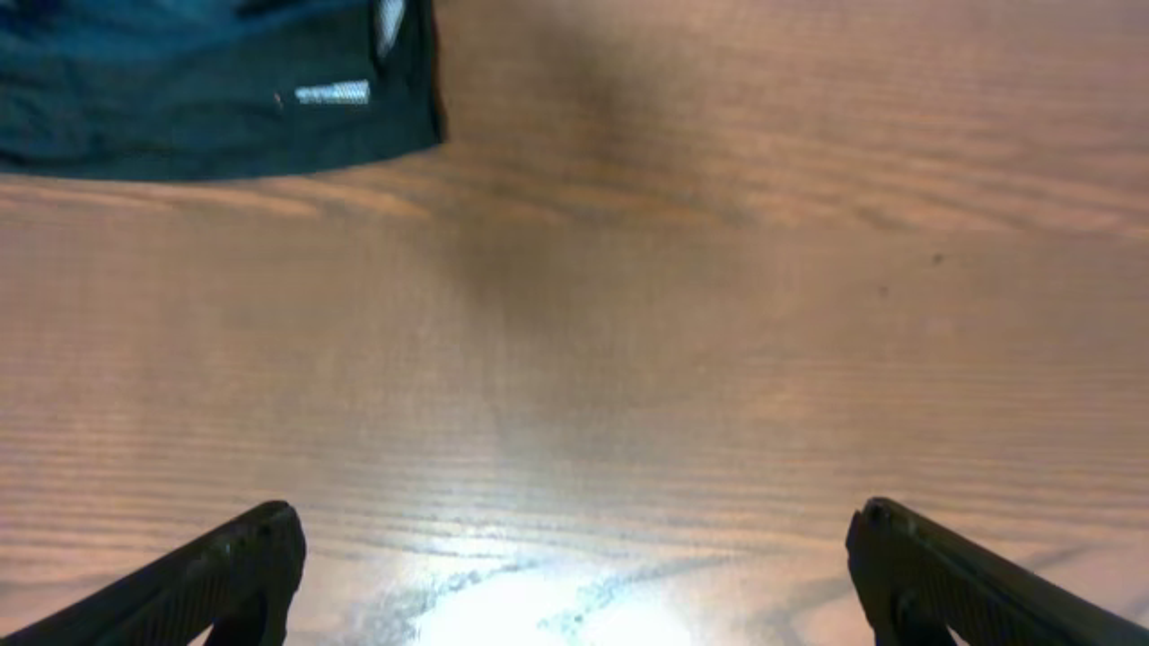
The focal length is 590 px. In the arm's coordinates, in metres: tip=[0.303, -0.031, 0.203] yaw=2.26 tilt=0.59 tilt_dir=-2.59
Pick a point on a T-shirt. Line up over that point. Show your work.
T-shirt: at (162, 88)
Spot straight below the gripper: (539, 437)
Offset right in the picture ≈ -0.189 m
Offset up in the picture ≈ 0.170 m
Picture right, in the arm's axes = (cos(yaw), sin(yaw)) = (cos(2.26), sin(2.26)) = (-0.636, 0.772)
Picture up, in the arm's axes = (-sin(yaw), cos(yaw)) = (-0.772, -0.636)
Move = offset right × picture right + offset up × picture up = -0.189 × (-0.636, 0.772) + 0.170 × (-0.772, -0.636) = (-0.011, -0.254) m
New position = tip + move = (0.303, -0.031) + (-0.011, -0.254) = (0.292, -0.285) m
Distance to move = √((-0.011)² + (-0.254)²) = 0.254 m
Lined up already (within 0.02 m)? 0.254 ≥ 0.02, so no
